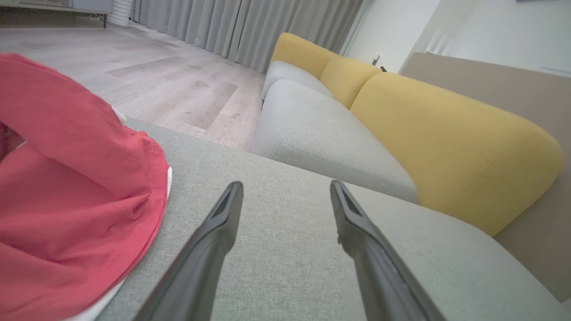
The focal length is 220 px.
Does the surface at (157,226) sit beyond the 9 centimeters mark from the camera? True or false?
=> True
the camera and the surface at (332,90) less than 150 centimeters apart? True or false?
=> False
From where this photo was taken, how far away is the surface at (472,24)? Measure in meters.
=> 1.482 meters from the camera.
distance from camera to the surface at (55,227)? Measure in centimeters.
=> 13.8 centimeters or so.
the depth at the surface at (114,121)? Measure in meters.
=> It's about 0.189 meters away.
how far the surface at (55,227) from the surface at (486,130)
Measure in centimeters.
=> 95.1 centimeters
